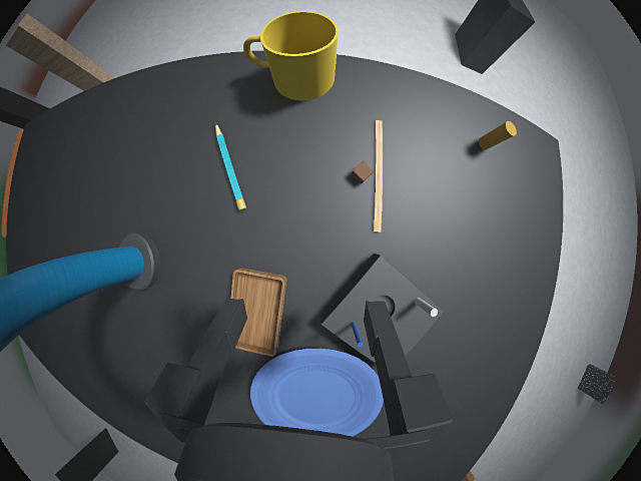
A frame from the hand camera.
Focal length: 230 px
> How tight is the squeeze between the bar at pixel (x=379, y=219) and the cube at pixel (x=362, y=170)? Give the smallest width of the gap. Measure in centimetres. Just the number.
0.6
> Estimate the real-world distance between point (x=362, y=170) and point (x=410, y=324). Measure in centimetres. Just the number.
20.0
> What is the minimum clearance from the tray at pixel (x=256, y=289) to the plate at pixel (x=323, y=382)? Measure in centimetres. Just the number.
0.4
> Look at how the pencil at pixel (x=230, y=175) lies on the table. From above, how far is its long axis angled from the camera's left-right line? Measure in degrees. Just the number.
69
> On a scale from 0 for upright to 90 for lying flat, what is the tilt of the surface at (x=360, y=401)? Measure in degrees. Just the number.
69
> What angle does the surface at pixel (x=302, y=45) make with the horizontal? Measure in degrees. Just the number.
90
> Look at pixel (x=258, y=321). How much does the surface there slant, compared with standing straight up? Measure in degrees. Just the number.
90
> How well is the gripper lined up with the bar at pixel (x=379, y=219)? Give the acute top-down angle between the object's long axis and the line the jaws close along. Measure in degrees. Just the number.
87
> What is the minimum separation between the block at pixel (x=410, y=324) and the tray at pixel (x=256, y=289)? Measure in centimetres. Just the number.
5.1
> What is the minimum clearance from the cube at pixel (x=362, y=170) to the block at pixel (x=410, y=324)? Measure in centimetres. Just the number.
9.0
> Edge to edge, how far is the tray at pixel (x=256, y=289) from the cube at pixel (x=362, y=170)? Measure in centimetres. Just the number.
15.6
